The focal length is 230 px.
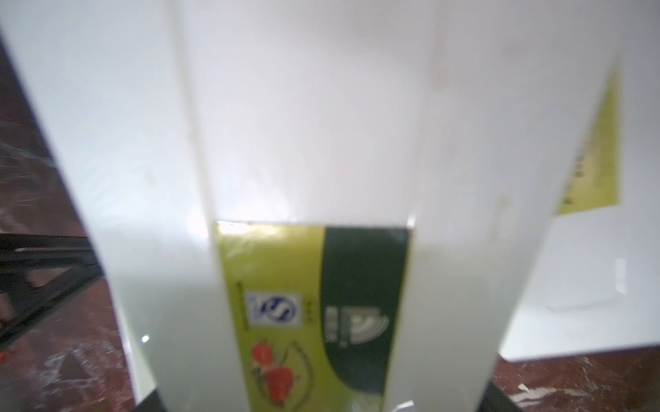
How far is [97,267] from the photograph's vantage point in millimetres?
156

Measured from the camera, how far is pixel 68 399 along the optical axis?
0.283 metres

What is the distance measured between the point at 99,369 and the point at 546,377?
0.468m

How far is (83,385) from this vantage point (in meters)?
0.276

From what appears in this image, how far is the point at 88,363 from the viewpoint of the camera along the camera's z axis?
0.880ft

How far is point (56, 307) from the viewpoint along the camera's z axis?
0.142m

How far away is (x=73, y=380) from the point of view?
276 millimetres

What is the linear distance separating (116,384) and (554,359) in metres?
0.460

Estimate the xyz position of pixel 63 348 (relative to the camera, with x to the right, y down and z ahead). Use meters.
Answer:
(-0.302, 0.158, 0.268)

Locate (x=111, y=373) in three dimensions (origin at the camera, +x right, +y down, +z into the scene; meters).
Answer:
(-0.246, 0.184, 0.267)

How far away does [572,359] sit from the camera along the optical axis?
0.206 m

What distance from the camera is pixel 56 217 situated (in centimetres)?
23.4
